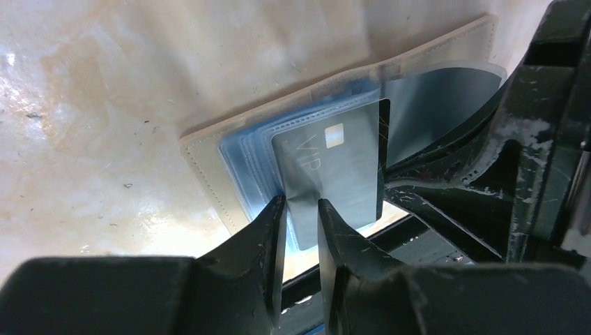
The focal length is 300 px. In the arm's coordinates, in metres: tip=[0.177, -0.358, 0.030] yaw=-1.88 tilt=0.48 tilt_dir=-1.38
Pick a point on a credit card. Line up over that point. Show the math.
Credit card: at (334, 174)
Spot straight below the gripper: (298, 204)
Error right in the image ~ 0.019 m
Error up in the image ~ 0.013 m
Image right, in the arm's axes = (cos(yaw), sin(yaw)) = (cos(-1.88), sin(-1.88)) = (-0.304, -0.953)
Image up, in the arm's axes = (-sin(yaw), cos(yaw)) = (0.953, -0.304)
Move = error right * image right + error up * image up = 0.019 * (-0.304, -0.953) + 0.013 * (0.953, -0.304) = (0.007, -0.022) m
Goal = tip + move = (0.177, -0.358) + (0.007, -0.022) = (0.184, -0.380) m
Distance to move = sqrt(0.007**2 + (-0.022)**2) = 0.023 m
Lined up before the move (within 0.02 m)? 0.023 >= 0.02, so no
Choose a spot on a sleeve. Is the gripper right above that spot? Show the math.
Sleeve: at (244, 164)
Spot straight below the gripper: (298, 204)
Error right in the image ~ -0.022 m
Error up in the image ~ 0.024 m
Image right, in the arm's axes = (cos(yaw), sin(yaw)) = (cos(-1.88), sin(-1.88)) = (-0.304, -0.953)
Image up, in the arm's axes = (-sin(yaw), cos(yaw)) = (0.953, -0.304)
Move = error right * image right + error up * image up = -0.022 * (-0.304, -0.953) + 0.024 * (0.953, -0.304) = (0.030, 0.014) m
Goal = tip + move = (0.177, -0.358) + (0.030, 0.014) = (0.207, -0.344) m
Distance to move = sqrt(0.030**2 + 0.014**2) = 0.033 m
Lined up (within 0.02 m)? 0.033 >= 0.02, so no
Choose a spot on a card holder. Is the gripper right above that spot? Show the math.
Card holder: at (205, 164)
Spot straight below the gripper: (298, 204)
Error right in the image ~ -0.038 m
Error up in the image ~ 0.027 m
Image right, in the arm's axes = (cos(yaw), sin(yaw)) = (cos(-1.88), sin(-1.88)) = (-0.304, -0.953)
Image up, in the arm's axes = (-sin(yaw), cos(yaw)) = (0.953, -0.304)
Move = error right * image right + error up * image up = -0.038 * (-0.304, -0.953) + 0.027 * (0.953, -0.304) = (0.037, 0.028) m
Goal = tip + move = (0.177, -0.358) + (0.037, 0.028) = (0.214, -0.330) m
Distance to move = sqrt(0.037**2 + 0.028**2) = 0.046 m
Lined up (within 0.02 m)? 0.046 >= 0.02, so no
